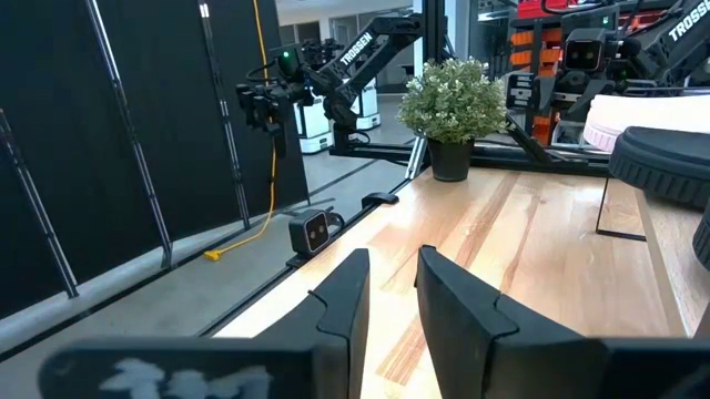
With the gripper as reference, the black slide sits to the right.
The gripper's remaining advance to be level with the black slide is 3.6 in.
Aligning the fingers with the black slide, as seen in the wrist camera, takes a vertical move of 0.3 in up.
